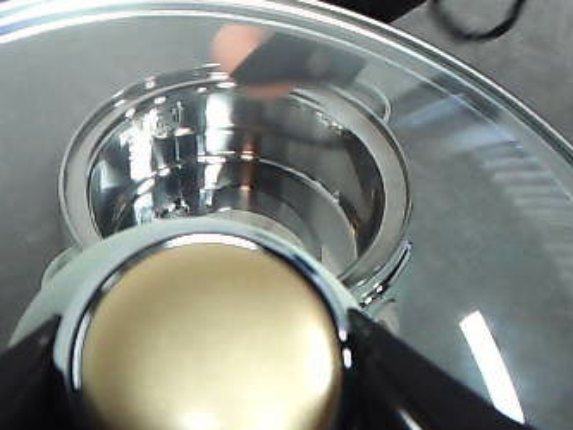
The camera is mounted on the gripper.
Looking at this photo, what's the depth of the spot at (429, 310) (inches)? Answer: 24.6 in
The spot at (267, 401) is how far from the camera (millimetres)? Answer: 104 mm
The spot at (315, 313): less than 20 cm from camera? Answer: yes
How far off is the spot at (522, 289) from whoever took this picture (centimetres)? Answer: 64.6 cm
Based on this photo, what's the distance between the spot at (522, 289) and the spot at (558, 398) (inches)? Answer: 3.6 in
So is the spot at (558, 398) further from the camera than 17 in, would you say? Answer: yes
